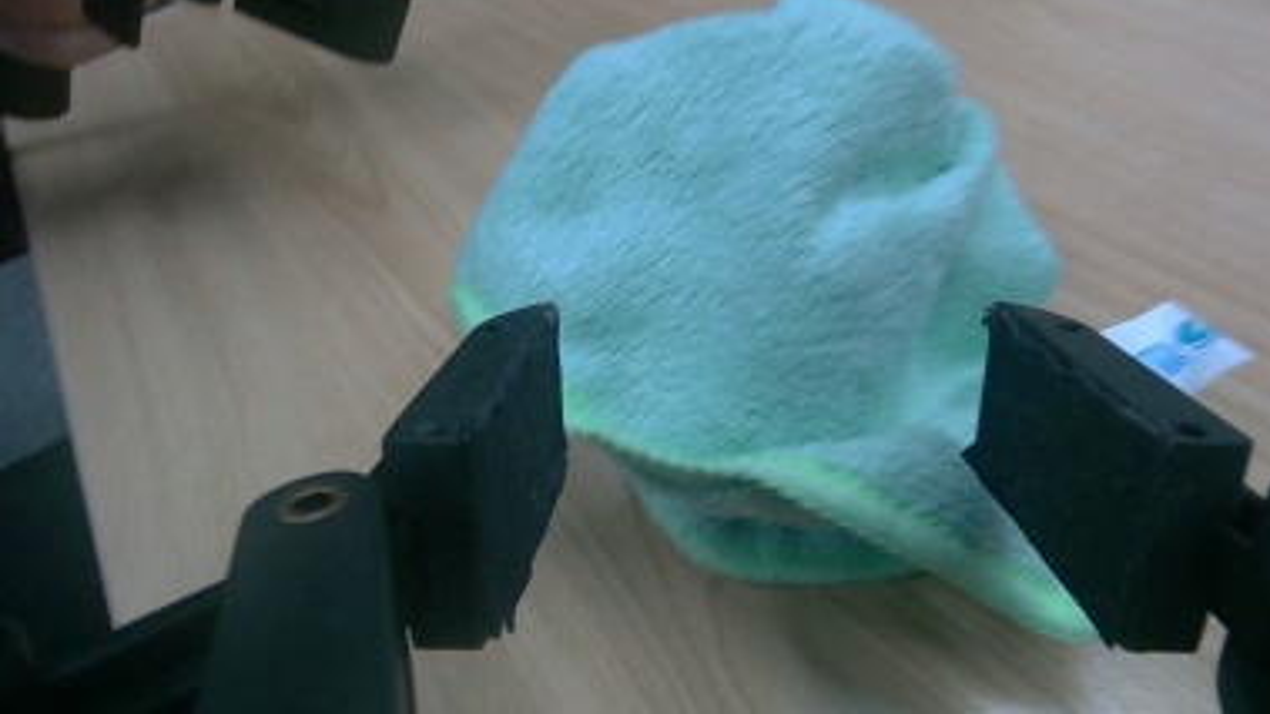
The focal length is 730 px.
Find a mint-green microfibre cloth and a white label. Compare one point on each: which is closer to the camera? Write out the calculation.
Mint-green microfibre cloth: at (755, 212), depth ≈ 11.0 cm
White label: at (1167, 336), depth ≈ 16.7 cm
Depths: 11.0 < 16.7
Answer: mint-green microfibre cloth
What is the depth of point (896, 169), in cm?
11.8
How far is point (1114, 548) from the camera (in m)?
0.07
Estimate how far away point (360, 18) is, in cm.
19.7
